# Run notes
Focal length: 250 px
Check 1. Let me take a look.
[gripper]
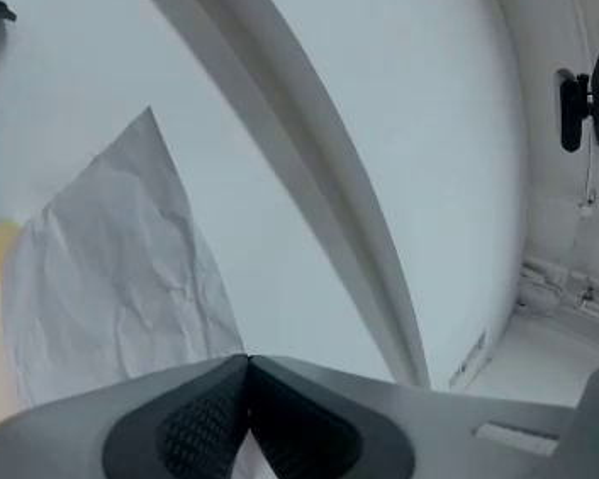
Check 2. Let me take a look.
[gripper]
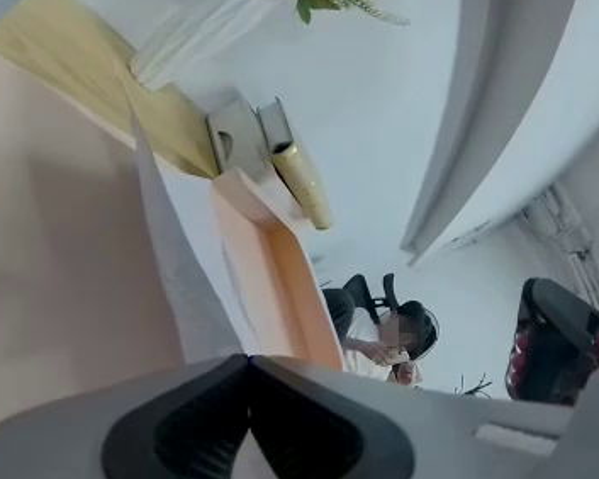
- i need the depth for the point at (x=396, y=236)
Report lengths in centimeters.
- Approx. 215.3 cm
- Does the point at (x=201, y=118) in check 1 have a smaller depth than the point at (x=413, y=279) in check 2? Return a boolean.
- True
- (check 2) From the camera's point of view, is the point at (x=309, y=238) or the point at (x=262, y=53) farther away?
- The point at (x=309, y=238)
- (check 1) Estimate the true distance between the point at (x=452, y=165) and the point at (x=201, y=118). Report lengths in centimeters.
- Approx. 99.1 cm
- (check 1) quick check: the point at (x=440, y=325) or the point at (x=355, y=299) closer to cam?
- The point at (x=355, y=299)
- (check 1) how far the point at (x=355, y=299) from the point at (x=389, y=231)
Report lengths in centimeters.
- Approx. 42.0 cm
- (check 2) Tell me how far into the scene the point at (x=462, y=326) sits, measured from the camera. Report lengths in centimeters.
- Approx. 299.1 cm
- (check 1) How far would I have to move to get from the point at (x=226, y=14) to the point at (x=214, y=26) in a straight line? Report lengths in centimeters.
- Approx. 5.5 cm
